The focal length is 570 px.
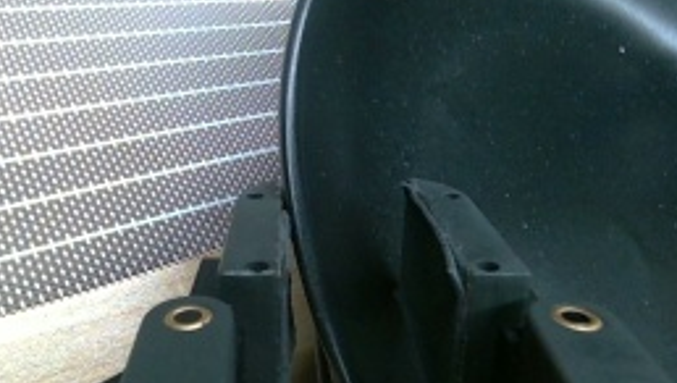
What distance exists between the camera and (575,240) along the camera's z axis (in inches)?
6.85

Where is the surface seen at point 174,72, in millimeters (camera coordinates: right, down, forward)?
(-50, -36, 170)

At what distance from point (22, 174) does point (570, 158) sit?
15.8cm

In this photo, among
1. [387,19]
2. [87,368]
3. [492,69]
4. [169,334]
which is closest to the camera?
[169,334]

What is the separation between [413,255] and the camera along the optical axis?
0.097 meters

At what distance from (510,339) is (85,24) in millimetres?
149

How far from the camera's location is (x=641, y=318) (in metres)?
0.171

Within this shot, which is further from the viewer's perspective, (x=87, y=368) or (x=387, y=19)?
(x=387, y=19)

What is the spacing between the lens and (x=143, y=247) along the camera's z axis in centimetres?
13.5

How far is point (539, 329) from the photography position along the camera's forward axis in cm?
6.9

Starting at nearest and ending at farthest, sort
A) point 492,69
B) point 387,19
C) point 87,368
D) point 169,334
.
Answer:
point 169,334 → point 87,368 → point 387,19 → point 492,69

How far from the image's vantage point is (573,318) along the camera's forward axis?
0.073 metres

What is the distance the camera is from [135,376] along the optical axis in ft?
0.191

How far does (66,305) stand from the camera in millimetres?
120

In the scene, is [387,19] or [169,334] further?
[387,19]

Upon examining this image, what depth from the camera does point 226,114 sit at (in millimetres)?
170

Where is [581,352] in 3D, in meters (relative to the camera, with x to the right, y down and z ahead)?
(0.027, 0.018, 0.065)

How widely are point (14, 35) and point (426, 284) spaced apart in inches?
5.25

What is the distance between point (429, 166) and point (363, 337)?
0.069 meters

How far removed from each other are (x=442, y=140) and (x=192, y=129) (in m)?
0.071

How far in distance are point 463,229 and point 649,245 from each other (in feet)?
0.406

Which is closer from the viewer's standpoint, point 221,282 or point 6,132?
point 221,282

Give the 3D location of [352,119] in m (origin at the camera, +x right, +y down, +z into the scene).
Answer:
(0.003, -0.017, 0.133)
